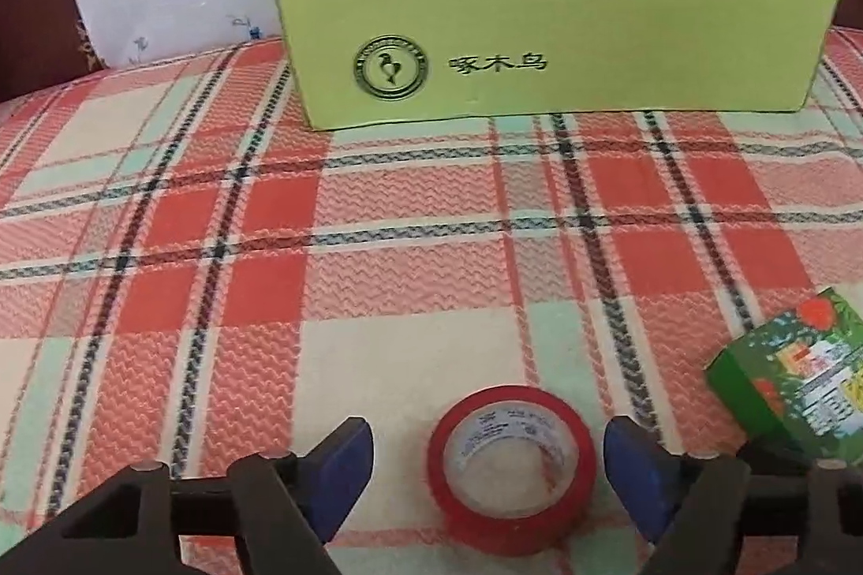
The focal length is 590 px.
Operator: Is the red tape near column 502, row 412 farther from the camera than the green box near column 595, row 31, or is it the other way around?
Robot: the green box
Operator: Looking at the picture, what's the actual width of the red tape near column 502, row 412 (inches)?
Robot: 1.8 in
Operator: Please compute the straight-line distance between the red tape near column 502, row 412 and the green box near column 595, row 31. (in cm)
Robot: 18.2 cm
